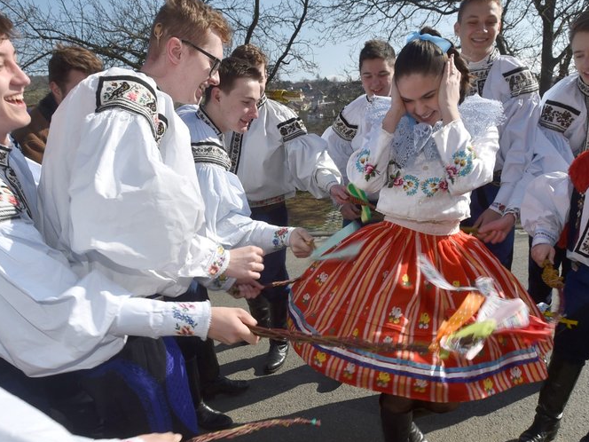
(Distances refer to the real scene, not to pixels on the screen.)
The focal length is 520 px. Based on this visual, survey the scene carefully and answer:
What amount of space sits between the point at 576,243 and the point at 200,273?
1.69 metres

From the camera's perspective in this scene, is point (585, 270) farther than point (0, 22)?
Yes

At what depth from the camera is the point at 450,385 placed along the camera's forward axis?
5.75 feet

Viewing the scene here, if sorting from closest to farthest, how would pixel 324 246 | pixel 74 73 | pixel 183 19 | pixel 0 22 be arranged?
pixel 0 22, pixel 183 19, pixel 324 246, pixel 74 73

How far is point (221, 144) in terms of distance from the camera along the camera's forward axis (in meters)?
2.73

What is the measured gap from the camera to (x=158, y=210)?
4.89 feet

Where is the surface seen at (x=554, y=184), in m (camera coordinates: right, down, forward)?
(1.26, -0.18, 2.43)

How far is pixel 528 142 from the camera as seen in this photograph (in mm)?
2881

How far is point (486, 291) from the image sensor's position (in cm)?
196

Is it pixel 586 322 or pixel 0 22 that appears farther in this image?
pixel 586 322

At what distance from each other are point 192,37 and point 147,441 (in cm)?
141

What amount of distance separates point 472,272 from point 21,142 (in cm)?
299

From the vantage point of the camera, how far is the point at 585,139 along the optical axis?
2.75 metres

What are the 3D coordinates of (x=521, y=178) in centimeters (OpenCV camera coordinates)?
(125, -23, 278)

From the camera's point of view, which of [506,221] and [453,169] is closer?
[453,169]

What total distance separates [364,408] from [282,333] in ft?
5.00

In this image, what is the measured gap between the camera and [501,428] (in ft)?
8.73

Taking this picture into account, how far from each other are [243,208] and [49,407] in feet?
4.01

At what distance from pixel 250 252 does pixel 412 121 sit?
895mm

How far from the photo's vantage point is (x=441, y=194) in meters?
2.13

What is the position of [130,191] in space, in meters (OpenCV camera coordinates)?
(-0.45, -0.08, 1.46)

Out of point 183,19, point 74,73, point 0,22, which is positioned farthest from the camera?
point 74,73

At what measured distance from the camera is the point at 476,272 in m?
2.08
